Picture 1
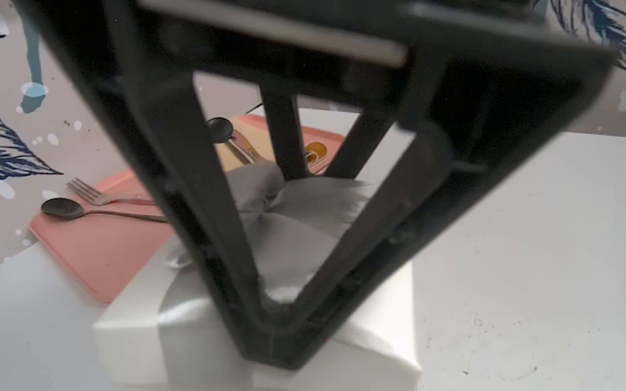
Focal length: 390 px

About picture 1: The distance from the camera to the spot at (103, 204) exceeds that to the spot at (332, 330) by 48.5 cm.
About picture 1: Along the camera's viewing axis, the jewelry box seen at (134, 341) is 8.9 cm out.
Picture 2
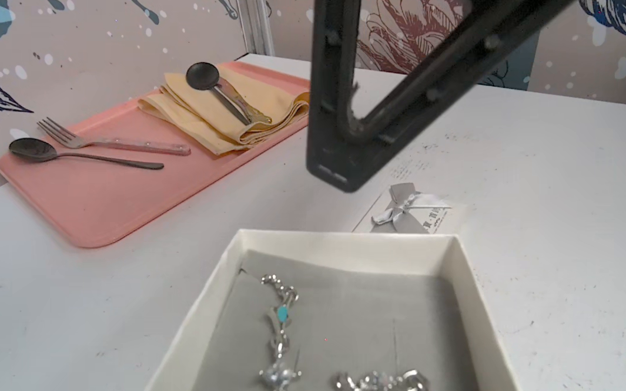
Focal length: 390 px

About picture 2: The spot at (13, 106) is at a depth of 52.9 cm.
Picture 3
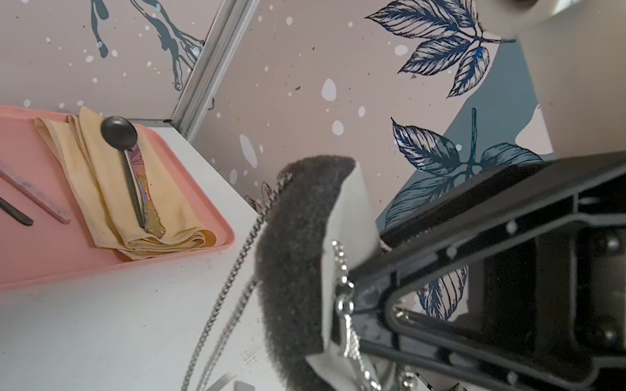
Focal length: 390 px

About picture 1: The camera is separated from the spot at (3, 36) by 51.9 cm.
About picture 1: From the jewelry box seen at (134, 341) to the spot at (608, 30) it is 64.9 cm.
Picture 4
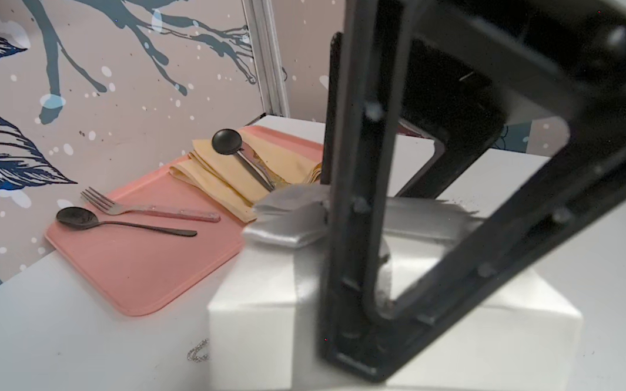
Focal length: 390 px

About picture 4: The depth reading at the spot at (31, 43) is 53.2 cm.
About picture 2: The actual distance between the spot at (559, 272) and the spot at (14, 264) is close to 46.9 cm.
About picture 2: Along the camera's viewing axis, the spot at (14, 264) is 37.0 cm out.
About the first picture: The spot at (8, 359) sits 35.4 cm from the camera.
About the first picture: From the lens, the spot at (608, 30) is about 52.4 cm away.
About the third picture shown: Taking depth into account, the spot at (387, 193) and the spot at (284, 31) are 32.8 cm apart.
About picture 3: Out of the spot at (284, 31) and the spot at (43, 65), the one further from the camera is the spot at (284, 31).
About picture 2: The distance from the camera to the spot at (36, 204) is 43.7 cm.
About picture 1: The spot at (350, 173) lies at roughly 13.5 cm from the camera.
